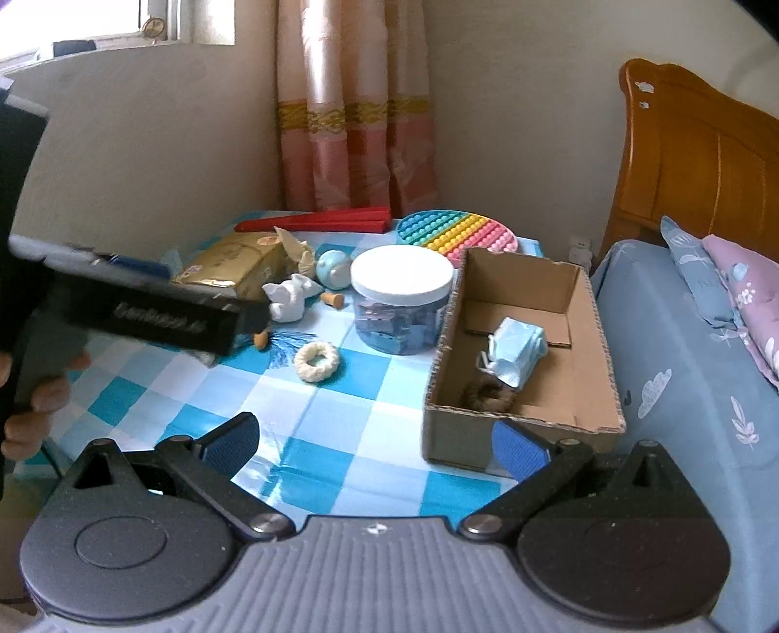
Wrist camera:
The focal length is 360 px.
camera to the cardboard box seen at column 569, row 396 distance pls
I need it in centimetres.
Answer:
The depth is 29.7 centimetres.
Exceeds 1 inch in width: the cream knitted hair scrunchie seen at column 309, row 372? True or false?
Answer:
True
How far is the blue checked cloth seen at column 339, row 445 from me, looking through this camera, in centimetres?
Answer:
Depth: 27.2 centimetres.
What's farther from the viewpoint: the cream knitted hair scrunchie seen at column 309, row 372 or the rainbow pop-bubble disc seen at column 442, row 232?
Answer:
Looks like the rainbow pop-bubble disc.
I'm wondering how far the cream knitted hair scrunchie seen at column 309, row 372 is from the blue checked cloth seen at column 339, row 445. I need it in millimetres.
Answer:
Around 76 millimetres, point to point.
